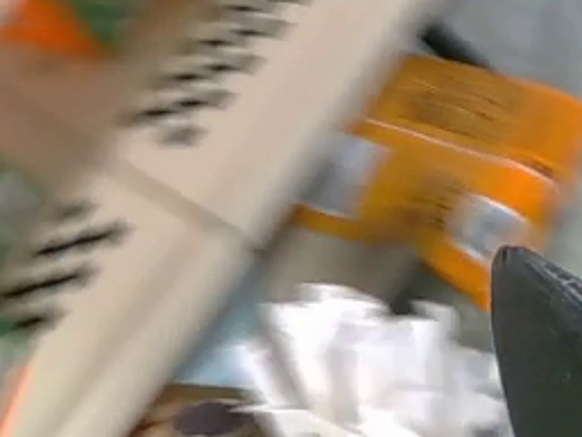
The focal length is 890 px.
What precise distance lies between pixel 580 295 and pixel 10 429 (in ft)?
1.08

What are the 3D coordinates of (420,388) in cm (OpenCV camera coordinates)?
(5.3, 7.0, 37.4)

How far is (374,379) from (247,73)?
165mm

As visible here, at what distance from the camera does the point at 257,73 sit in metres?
0.44

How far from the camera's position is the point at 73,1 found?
1.413 feet

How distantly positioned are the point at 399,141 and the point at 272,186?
0.658ft

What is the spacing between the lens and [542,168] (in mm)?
570

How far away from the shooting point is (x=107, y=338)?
0.40 meters

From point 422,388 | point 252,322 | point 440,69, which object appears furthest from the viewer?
point 440,69

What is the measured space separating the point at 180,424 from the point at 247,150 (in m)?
0.20

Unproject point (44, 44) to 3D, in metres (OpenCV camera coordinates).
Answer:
(-0.136, -0.096, 0.481)

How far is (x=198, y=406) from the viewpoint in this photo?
0.55 m

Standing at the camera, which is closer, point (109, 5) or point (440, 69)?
point (109, 5)

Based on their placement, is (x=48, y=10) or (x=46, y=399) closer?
(x=46, y=399)

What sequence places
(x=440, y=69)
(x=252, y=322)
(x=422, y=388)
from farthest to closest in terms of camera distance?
(x=440, y=69), (x=252, y=322), (x=422, y=388)

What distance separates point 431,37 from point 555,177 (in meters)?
0.14

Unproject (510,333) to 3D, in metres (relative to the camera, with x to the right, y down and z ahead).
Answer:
(0.034, 0.018, 0.139)

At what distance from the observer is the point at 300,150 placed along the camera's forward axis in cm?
42.2

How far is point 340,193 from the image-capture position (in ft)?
1.90

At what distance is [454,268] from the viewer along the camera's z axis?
0.56 m

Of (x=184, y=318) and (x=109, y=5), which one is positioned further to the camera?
(x=109, y=5)

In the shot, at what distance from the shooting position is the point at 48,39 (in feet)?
1.56

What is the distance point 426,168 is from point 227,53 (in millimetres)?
178
